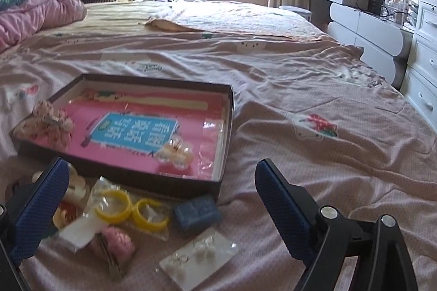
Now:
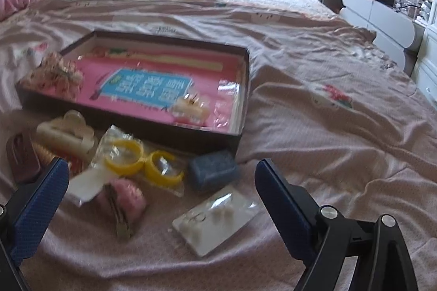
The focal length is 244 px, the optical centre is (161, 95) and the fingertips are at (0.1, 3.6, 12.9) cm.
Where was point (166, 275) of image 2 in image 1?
out of view
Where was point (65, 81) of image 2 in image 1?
[56, 131]
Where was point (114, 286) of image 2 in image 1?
out of view
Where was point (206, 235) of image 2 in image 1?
[189, 274]
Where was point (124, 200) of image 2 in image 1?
[114, 247]
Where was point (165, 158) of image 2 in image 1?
[151, 205]
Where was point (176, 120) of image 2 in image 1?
[161, 167]
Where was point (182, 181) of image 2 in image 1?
[167, 226]
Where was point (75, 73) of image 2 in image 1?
[65, 121]
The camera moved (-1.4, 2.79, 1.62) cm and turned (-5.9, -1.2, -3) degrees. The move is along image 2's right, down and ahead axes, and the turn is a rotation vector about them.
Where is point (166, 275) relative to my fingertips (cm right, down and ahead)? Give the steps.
Match in image 1: out of view, so can't triangulate
Estimated depth ≈ 13.4 cm
Right of the camera ≈ 0.4 cm
Down from the camera ≈ 12.5 cm
Offset = (right, down, depth) - fingertips = (0.4, 12.5, 13.4) - (0.1, 3.6, 12.9) = (0.3, 8.9, 0.5) cm
Between the fingers? no
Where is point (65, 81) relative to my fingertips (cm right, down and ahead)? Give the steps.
Match in image 1: (56, 131)
Lens distortion: too large to triangulate
Estimated depth ≈ 30.6 cm
Right of the camera ≈ -12.7 cm
Down from the camera ≈ -1.8 cm
Offset = (right, down, depth) - fingertips = (-12.7, -1.8, 30.6) - (0.1, 3.6, 12.9) = (-12.8, -5.4, 17.7) cm
Between the fingers? no
